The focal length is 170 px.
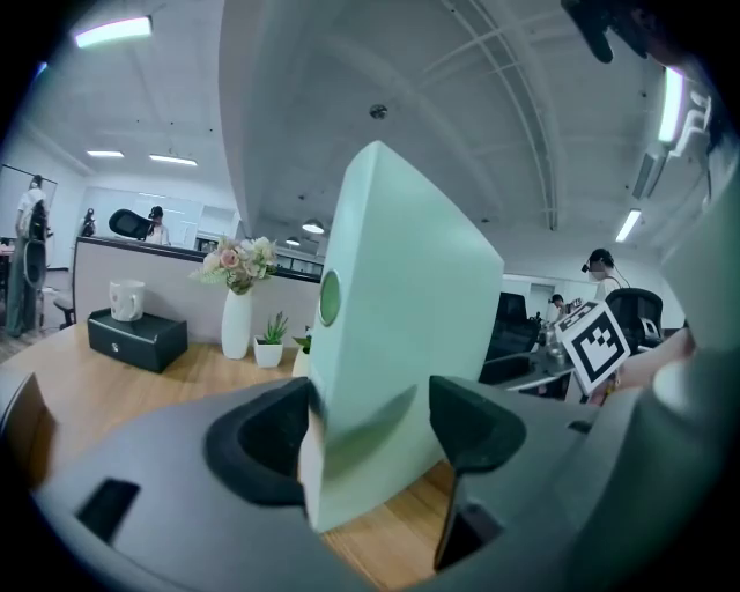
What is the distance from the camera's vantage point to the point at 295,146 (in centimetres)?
246.1

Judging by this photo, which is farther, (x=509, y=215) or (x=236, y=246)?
(x=509, y=215)

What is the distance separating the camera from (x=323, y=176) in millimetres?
3371

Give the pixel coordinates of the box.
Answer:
[393,346]

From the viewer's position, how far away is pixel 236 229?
367.6 cm

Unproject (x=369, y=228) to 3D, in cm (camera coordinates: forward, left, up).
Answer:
(7.0, 0.1, 2.7)

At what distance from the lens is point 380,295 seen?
0.251 feet

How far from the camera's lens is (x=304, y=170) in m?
3.160

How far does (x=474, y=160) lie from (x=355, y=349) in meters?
3.855

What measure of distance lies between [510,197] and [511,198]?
2.34 inches

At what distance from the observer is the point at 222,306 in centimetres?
39.7

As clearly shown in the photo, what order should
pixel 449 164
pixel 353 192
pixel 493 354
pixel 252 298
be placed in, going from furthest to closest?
pixel 449 164 → pixel 493 354 → pixel 252 298 → pixel 353 192

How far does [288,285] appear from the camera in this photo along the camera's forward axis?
0.505 meters

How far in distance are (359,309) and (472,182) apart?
4.290 metres

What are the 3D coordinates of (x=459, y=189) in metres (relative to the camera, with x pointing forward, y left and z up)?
(3.288, -1.947, 2.327)

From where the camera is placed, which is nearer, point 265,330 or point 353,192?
point 353,192

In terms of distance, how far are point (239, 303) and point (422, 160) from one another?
3708 millimetres

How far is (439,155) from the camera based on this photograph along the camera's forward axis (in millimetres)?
2540
